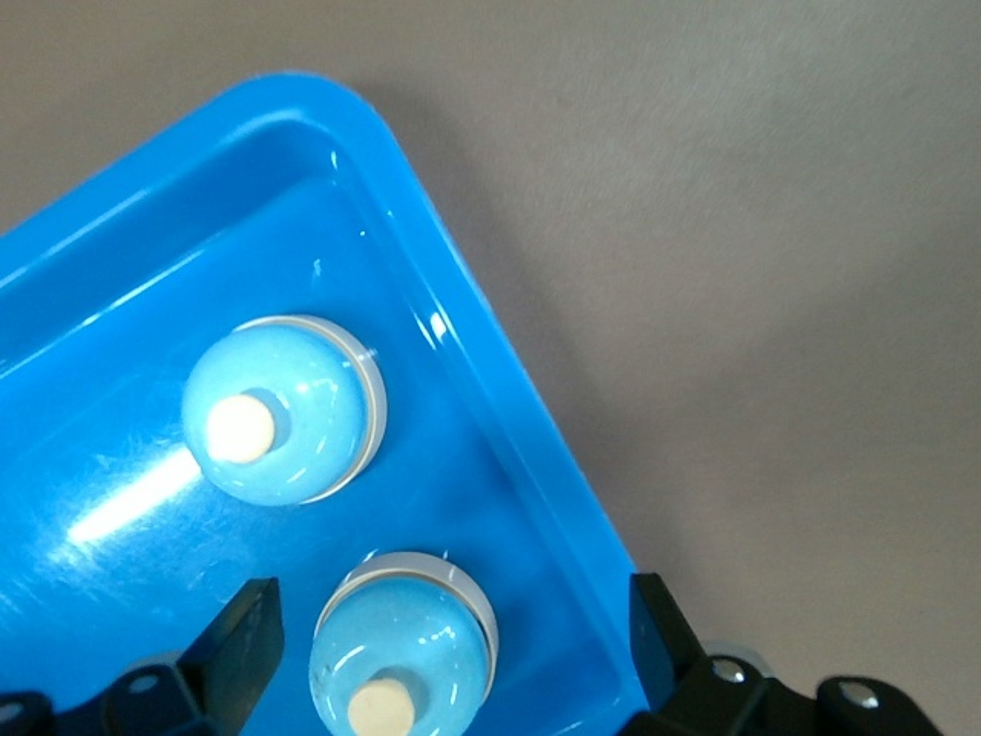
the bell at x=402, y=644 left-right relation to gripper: left
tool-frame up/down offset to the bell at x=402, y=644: down by 25 mm
